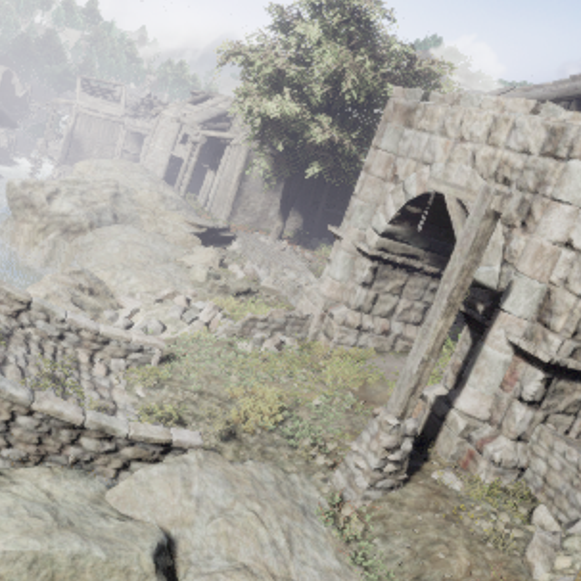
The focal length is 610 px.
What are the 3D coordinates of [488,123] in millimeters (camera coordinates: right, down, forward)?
(3742, -3172, 11947)

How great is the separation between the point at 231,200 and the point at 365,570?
104 feet

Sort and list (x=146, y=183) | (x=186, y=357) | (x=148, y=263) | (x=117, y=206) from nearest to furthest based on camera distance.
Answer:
(x=186, y=357) < (x=148, y=263) < (x=117, y=206) < (x=146, y=183)

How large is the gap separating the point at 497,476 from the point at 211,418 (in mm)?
4999

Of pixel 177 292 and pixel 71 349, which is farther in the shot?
pixel 177 292

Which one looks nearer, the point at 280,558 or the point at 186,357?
the point at 280,558

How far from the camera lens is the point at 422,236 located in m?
14.5

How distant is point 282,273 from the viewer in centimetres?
2190

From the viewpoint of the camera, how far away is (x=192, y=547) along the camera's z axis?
7767 millimetres

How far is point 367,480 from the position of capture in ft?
30.0

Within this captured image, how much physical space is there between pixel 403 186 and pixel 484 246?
5.33 meters

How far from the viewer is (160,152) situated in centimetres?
5188

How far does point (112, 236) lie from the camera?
22.8 m

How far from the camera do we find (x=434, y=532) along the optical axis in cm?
858

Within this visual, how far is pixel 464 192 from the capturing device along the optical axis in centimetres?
898

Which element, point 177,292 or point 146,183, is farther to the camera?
point 146,183

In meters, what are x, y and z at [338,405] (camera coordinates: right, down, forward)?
(0.91, 2.24, 11.90)

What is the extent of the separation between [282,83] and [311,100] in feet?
5.25

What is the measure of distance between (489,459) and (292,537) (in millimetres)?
3534

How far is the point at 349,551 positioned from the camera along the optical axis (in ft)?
27.7

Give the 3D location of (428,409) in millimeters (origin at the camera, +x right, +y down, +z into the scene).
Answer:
(2494, 2172, 11249)

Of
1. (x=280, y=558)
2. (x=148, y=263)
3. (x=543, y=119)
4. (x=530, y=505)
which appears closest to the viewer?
(x=280, y=558)

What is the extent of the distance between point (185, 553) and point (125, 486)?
1419 millimetres
